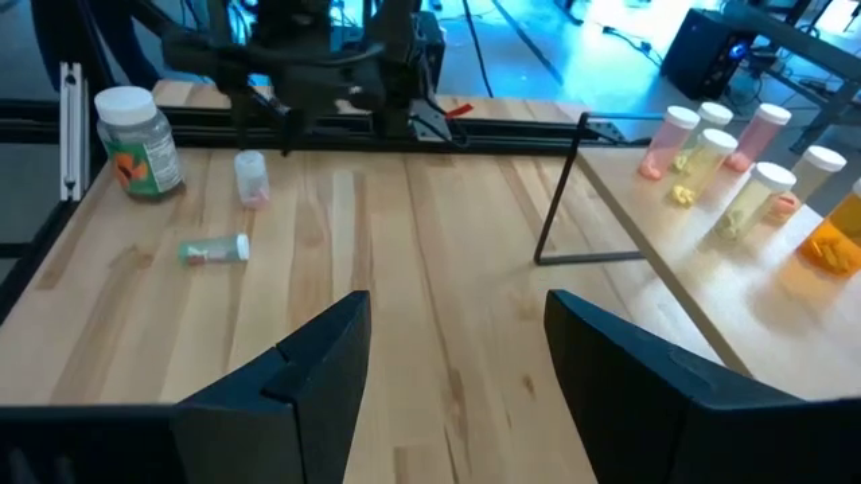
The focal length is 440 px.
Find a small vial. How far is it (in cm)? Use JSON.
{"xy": [770, 182], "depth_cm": 30.0}
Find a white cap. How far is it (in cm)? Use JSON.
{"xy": [127, 108], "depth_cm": 42.1}
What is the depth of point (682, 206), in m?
0.37
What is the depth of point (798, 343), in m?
0.27
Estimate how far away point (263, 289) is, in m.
0.43
